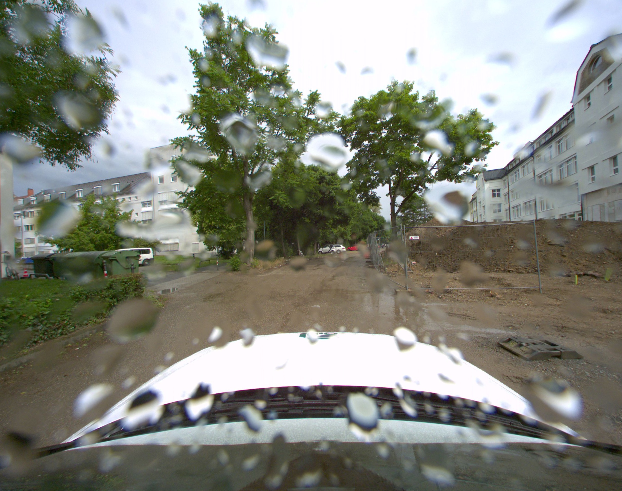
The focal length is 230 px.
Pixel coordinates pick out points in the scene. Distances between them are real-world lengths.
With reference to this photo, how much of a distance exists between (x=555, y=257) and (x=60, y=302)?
14770mm

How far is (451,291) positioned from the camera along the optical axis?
6.82 m

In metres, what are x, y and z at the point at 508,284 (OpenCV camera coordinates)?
(6.05, 1.26, 7.30)

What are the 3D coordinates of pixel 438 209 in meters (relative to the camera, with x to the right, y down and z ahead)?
(36.44, -10.13, 69.09)

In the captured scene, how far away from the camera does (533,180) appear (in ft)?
149

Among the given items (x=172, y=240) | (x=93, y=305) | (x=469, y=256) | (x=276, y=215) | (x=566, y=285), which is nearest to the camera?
(x=93, y=305)

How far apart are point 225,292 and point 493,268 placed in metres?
10.9

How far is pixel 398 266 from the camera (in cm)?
1253

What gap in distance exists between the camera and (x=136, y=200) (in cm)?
4351

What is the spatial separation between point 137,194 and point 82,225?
60.5ft

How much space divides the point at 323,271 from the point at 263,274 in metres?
3.27

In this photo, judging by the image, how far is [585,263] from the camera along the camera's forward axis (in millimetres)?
8594

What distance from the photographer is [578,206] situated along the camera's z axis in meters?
32.8

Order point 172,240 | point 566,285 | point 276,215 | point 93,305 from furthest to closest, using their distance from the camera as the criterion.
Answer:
point 172,240 > point 276,215 > point 566,285 > point 93,305

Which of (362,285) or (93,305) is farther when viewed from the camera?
(362,285)

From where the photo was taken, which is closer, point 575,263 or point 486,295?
point 486,295

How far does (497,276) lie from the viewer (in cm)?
810

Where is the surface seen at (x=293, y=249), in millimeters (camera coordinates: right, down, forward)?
(-2431, 605, 25598)

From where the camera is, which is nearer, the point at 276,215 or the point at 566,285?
the point at 566,285

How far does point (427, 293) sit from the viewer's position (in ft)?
22.0

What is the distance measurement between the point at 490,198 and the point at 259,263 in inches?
2733

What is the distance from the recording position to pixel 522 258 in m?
9.77

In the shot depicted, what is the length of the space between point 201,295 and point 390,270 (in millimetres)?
8586
